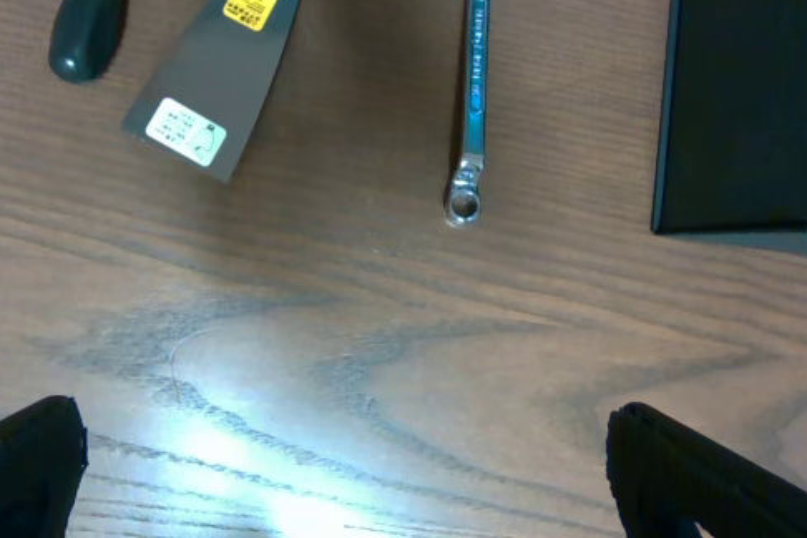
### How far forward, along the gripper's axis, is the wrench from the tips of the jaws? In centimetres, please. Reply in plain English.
About 15.3 centimeters, forward only.

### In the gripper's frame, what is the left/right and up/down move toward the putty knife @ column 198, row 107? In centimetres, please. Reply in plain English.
Move 6.3 centimeters left and 2.2 centimeters up.

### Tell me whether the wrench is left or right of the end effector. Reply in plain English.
Right, judging by the image.

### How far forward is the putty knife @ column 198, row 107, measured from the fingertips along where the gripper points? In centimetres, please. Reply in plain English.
Approximately 15.8 centimeters.

